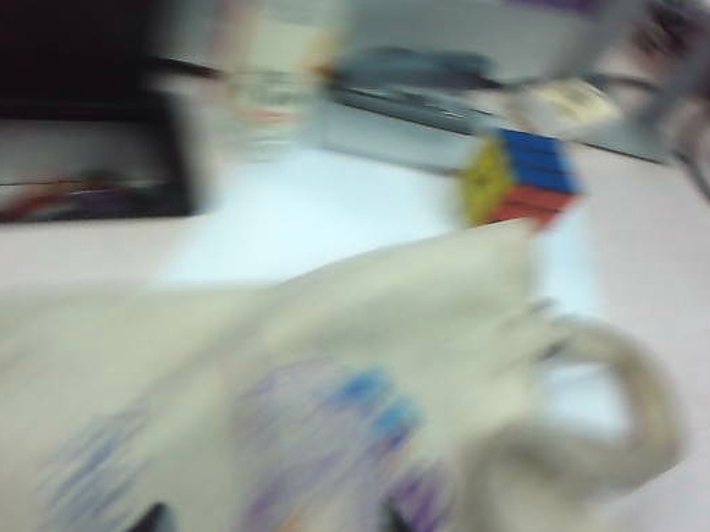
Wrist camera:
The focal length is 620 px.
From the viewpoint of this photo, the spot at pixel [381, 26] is 49.9 cm away.
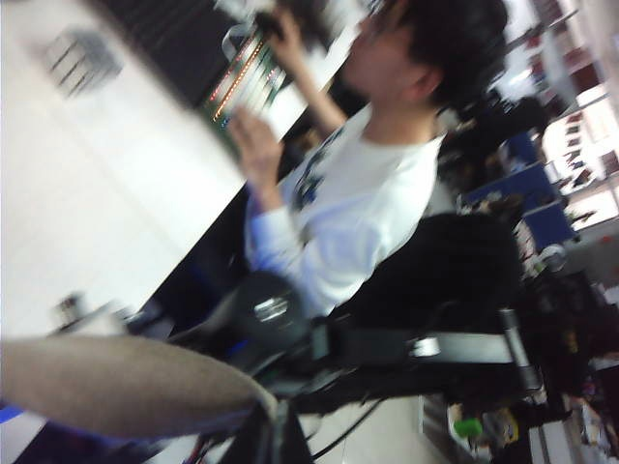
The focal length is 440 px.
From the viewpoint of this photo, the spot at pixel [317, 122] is 118.5 cm away.
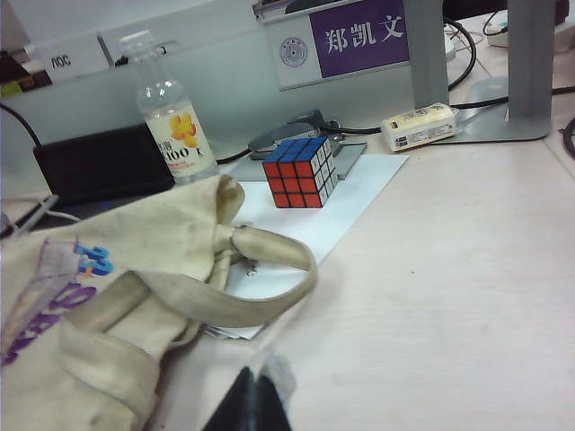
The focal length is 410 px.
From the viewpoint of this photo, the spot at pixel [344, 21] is 48.7 cm away.
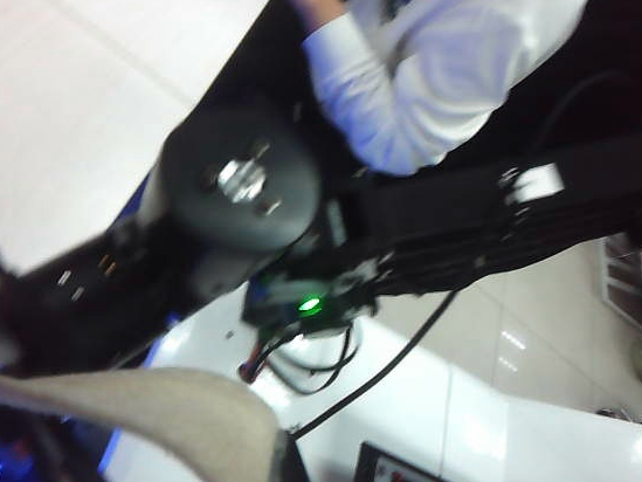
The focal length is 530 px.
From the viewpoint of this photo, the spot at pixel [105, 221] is 44.0 cm away.
